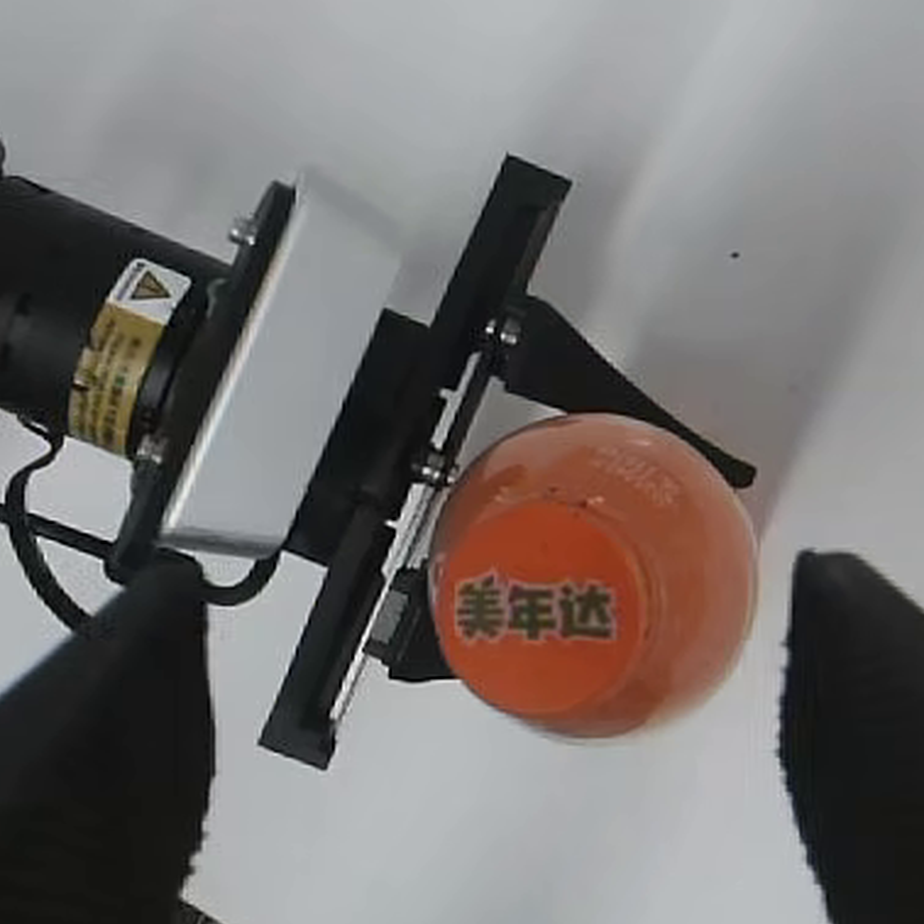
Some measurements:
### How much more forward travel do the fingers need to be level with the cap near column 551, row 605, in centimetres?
Around 3.6 cm forward.

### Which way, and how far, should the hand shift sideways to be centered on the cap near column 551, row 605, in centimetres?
0.7 cm to the right to line up with the cap near column 551, row 605.

